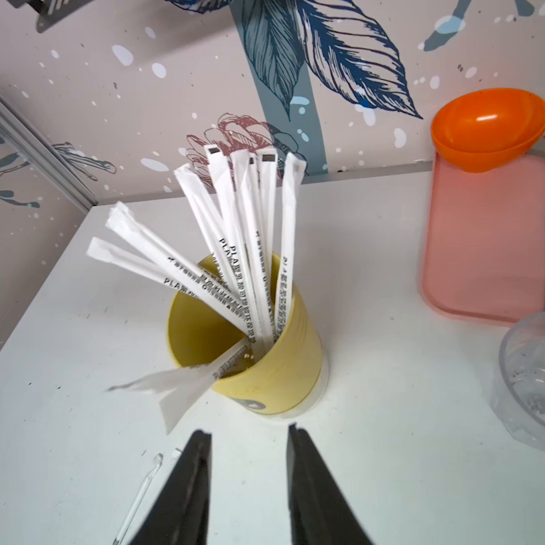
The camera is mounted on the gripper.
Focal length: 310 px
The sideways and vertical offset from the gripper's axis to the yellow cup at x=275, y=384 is 0.9 inches to the right and 3.8 inches down.
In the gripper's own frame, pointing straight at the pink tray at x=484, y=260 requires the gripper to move down.
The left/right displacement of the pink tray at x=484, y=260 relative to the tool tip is 10.3 inches to the right.
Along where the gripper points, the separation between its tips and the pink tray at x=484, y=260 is 9.7 inches.
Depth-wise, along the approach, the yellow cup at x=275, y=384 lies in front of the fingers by 4.6 inches.
